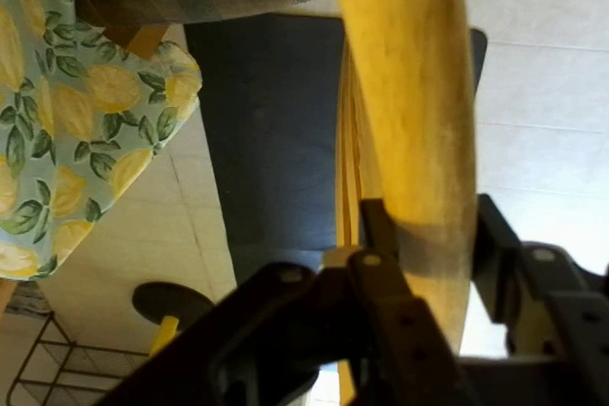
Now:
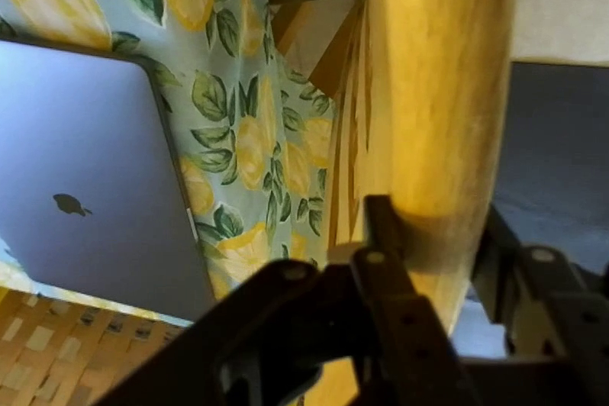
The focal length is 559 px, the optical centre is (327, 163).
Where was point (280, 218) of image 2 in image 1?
[32, 154]
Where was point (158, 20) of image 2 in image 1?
out of view
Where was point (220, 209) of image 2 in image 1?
out of view
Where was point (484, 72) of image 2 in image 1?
moved
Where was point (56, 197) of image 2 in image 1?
out of view
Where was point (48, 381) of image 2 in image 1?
out of view
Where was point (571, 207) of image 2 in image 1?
hidden
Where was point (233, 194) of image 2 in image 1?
out of view
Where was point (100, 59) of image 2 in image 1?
out of view
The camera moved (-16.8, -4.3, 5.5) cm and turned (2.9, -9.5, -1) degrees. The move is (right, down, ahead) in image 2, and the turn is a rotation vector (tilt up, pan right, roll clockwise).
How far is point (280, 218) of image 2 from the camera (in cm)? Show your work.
Match in image 1: (32, 154)
Lens distortion: small
Corrected for the turn = (32, 154) rotated by (-2.9, 9.5, 1) degrees = (142, 178)
Shift in x = 142 - 280 = -138 px
Pixels from centre = 142 - 327 = -185 px
Depth = (focal length * move right - pixels from centre * move ahead) / shift = (559 * (-16.8) - (-185) * 5.5) / (-138) = (-9391.2 - (-1017.5)) / (-138) = -8373.7 / (-138) = 60.7 cm
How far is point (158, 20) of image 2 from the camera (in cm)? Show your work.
Match in image 1: out of view, so can't triangulate
Estimated depth ≈ 37.6 cm
